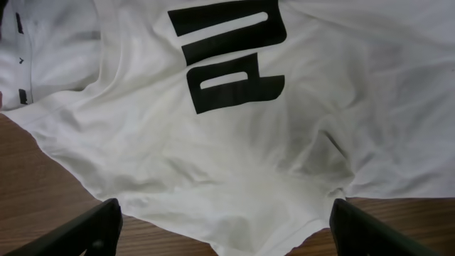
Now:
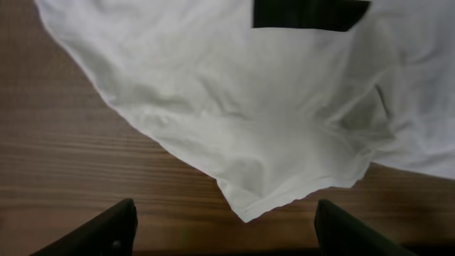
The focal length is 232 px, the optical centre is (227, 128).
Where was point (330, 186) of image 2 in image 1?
[323, 228]
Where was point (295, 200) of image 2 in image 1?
[293, 248]
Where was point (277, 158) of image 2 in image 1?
[257, 212]
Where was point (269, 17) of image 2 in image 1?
[208, 103]
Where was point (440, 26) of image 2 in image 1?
[354, 76]
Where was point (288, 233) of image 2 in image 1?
out of view
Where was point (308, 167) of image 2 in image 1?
[290, 215]
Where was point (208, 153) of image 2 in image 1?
[192, 220]
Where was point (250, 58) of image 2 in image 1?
[203, 136]
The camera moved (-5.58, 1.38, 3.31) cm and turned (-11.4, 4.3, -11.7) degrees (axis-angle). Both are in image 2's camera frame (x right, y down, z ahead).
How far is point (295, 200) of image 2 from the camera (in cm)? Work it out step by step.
Same point in image 1: (293, 248)
Lens distortion: small
With the camera's turn undone = (293, 248) rotated by (11.4, -4.3, 11.7) degrees = (251, 201)
Parallax in x = 251 - 295 = -44 px
Pixels from centre = 251 - 227 = 24 px
Depth = (focal length · move right - pixels from centre · move ahead) / parallax = (232 · (-5.58) - 24 · 3.31) / (-44) = (-1294.56 - 79.44) / (-44) = -1374 / (-44) = 31.2 cm
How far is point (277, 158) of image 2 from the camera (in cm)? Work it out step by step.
Same point in image 1: (257, 212)
Lens distortion: small
With the camera's turn undone = (257, 212) rotated by (11.4, -4.3, 11.7) degrees = (226, 165)
Parallax in x = 226 - 277 = -51 px
Pixels from centre = 226 - 227 = -1 px
Depth = (focal length · move right - pixels from centre · move ahead) / parallax = (232 · (-5.58) - (-1) · 3.31) / (-51) = (-1294.56 - (-3.31)) / (-51) = -1291.25 / (-51) = 25.3 cm
